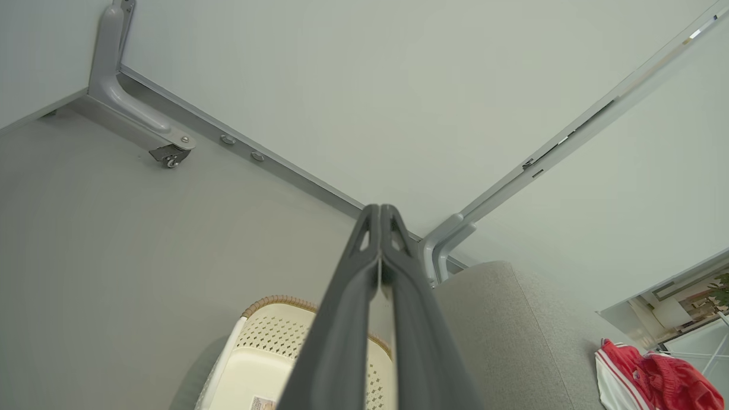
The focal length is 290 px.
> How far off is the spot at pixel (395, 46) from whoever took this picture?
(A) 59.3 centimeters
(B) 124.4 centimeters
A
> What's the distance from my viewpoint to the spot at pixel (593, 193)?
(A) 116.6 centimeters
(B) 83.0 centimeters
B
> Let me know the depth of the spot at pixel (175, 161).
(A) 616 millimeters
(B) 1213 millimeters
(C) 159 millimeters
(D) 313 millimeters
A
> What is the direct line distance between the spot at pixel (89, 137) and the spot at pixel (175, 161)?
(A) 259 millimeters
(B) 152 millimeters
B
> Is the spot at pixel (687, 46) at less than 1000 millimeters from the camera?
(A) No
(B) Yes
B
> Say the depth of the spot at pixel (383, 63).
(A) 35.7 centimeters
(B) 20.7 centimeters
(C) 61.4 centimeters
C
